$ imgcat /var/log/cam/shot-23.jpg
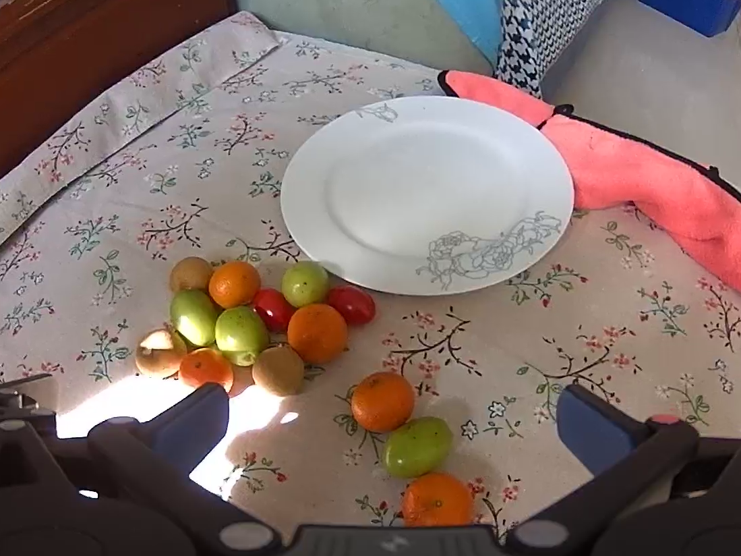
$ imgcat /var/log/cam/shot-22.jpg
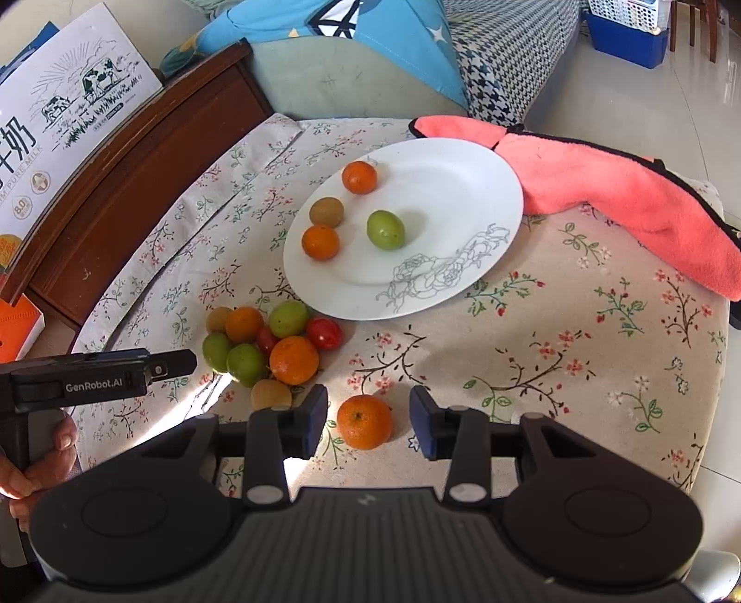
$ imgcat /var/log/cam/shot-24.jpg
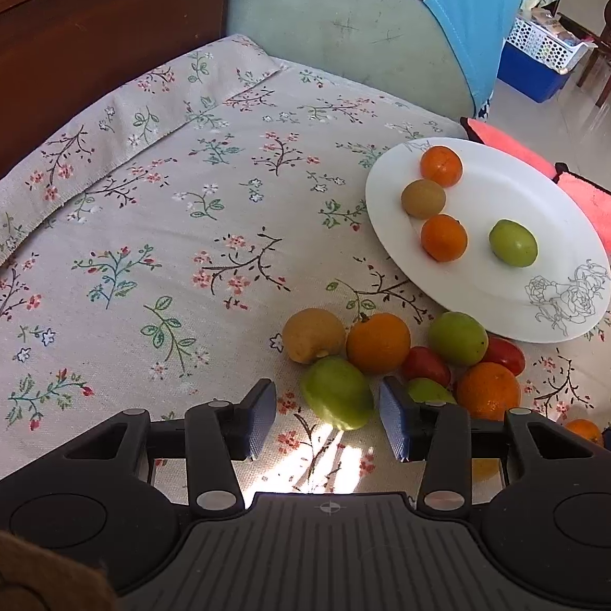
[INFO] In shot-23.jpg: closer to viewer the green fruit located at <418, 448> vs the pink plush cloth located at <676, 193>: The green fruit
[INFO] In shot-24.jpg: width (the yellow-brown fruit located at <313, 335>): 3.0 centimeters
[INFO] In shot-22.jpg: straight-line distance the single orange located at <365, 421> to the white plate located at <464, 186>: 20.4 centimeters
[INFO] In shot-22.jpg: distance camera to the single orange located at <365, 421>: 18.1 centimeters
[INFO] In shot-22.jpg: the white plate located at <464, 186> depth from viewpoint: 26.8 centimeters
